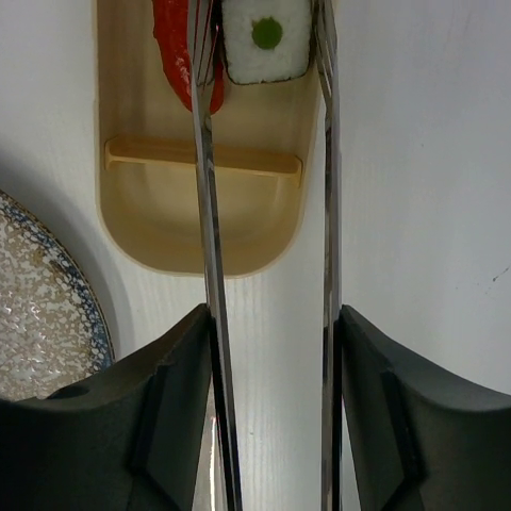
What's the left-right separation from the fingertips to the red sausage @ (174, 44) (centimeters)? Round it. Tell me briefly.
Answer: About 4 cm left.
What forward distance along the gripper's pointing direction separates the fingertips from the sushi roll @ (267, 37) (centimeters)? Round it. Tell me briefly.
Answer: Around 11 cm forward.
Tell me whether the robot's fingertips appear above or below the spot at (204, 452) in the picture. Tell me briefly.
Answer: The robot's fingertips appear above the spot at (204, 452) in the picture.
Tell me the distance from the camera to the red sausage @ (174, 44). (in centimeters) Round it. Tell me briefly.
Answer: About 19 cm from the camera.
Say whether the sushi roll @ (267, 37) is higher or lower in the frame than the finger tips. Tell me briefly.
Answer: The sushi roll @ (267, 37) is higher in the frame.
